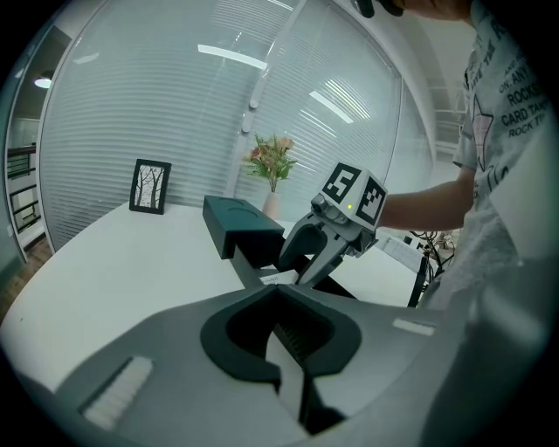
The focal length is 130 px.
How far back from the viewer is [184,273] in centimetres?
18.7

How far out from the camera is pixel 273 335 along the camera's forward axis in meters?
0.142

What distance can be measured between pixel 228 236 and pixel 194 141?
412mm

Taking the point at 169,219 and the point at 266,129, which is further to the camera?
the point at 266,129

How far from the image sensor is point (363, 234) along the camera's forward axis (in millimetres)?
158

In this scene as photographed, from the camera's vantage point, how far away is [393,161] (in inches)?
33.47

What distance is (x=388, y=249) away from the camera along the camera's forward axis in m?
1.012

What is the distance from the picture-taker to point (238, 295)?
7.9 cm

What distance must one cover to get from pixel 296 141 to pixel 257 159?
25.0cm

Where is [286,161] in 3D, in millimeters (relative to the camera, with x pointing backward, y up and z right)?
(-406, 194, 34)

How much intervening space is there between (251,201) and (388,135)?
1.158 metres

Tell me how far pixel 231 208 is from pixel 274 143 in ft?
0.783

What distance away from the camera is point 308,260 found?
0.253m

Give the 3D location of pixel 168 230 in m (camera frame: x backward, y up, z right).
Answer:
(-0.275, -0.024, -0.271)

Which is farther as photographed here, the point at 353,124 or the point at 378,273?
the point at 353,124

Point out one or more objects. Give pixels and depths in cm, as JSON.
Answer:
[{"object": "container", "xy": [240, 230], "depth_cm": 25.2}]

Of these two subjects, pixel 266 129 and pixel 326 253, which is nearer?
pixel 326 253

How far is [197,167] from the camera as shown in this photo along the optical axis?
1.424ft
